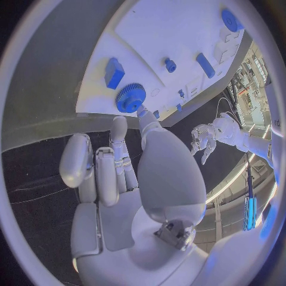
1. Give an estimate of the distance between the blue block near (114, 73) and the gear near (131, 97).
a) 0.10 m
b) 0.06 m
b
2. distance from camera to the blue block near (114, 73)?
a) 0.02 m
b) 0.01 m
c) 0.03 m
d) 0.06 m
d
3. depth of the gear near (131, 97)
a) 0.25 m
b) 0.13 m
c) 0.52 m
b
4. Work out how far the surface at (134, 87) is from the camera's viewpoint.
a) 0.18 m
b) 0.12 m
b
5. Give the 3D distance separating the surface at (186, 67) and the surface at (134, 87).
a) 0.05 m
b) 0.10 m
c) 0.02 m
b
